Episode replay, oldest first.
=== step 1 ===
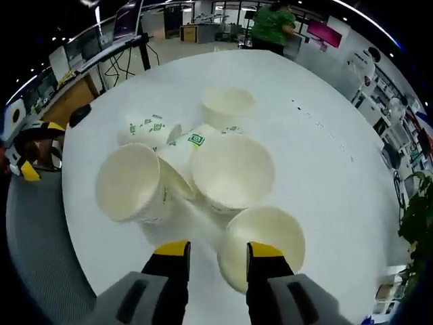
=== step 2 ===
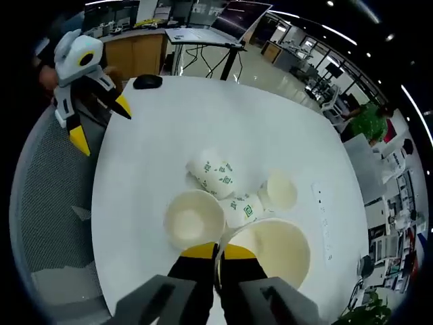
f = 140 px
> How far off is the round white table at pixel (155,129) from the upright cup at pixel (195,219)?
8.7 inches
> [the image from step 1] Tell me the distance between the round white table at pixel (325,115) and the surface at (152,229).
20.1 inches
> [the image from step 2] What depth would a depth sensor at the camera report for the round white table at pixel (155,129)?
11.7 inches
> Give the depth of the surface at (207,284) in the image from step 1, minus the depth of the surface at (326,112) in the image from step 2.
-48.4 inches
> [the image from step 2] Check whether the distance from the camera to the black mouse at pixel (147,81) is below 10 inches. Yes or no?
no
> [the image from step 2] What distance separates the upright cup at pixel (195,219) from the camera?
9.1 inches
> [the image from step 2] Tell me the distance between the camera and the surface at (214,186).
9.0 inches
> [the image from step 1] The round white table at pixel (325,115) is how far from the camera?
12.4 inches
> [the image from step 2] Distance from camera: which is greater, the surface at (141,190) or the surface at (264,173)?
the surface at (264,173)
